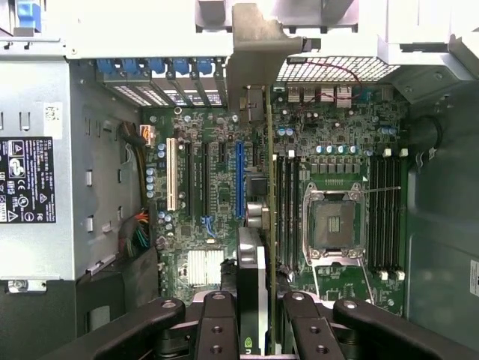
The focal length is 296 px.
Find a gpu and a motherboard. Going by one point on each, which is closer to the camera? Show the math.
Gpu: pixel (254, 300), depth ≈ 11.9 cm
Motherboard: pixel (330, 149), depth ≈ 35.1 cm
Comparison: 11.9 < 35.1
Closer to the camera: gpu
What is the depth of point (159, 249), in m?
0.362
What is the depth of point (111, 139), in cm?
28.6
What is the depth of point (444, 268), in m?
0.296
